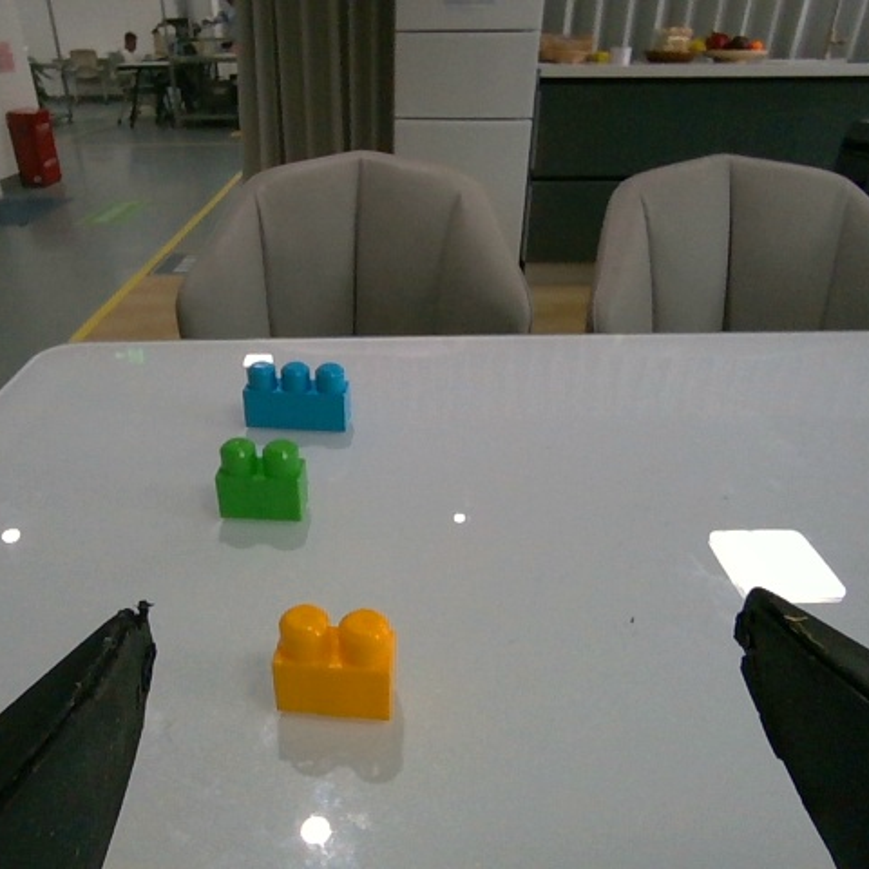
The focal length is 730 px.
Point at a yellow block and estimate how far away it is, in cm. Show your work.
Pixel: (335, 663)
Edges: (273, 658), (393, 666)
Size in pixels = sqrt((393 - 273)**2 + (666 - 658)**2) = 120 px
Actual size ~ 6.3 cm
Distance from the camera = focal length * actual size / size in pixels = 730 * 6.3 / 120 = 38.3 cm
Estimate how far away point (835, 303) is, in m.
1.044
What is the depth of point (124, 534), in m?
0.549
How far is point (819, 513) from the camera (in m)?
0.557
